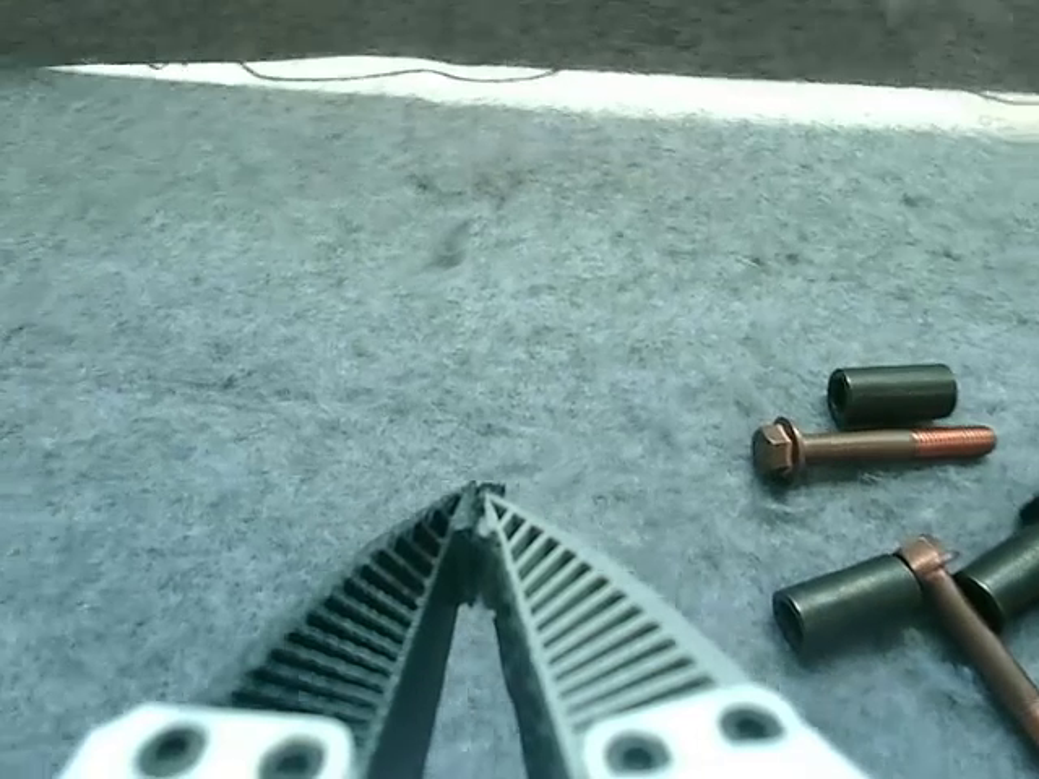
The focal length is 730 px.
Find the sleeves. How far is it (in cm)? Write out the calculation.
Position in the image: (892, 395)
Edges: (890, 365), (893, 426)
Apparent size = √((893 − 890)² + (426 − 365)²) = 61 px
Actual size ≈ 1.9 cm
Distance = focal length × actual size ÷ apparent size = 730 × 1.9 ÷ 61 = 22.7 cm
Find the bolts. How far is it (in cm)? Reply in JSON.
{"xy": [877, 442], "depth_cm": 22.5}
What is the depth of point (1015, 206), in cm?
29.4
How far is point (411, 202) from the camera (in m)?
0.307
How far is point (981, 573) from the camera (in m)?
0.197
